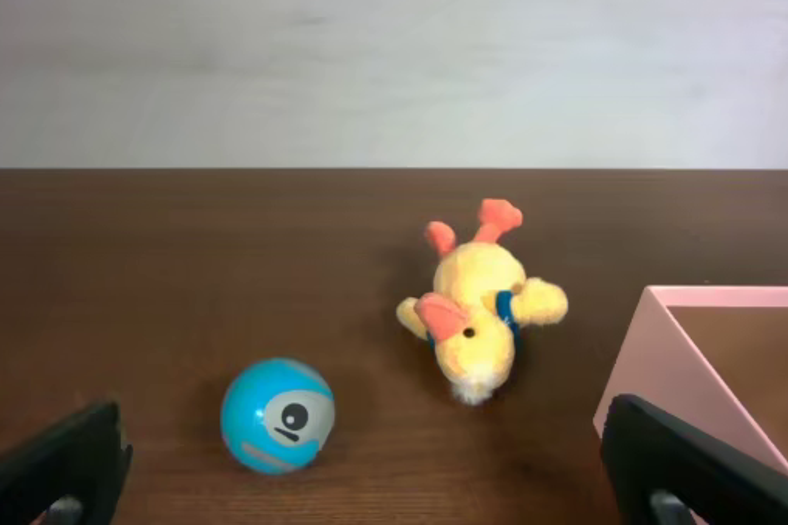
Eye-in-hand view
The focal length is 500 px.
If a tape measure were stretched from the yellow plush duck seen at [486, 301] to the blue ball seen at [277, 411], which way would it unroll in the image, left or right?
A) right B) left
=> B
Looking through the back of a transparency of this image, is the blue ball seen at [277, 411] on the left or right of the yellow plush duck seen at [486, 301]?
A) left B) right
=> B
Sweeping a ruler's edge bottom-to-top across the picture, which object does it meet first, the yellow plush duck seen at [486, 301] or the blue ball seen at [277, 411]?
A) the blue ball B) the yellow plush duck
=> A
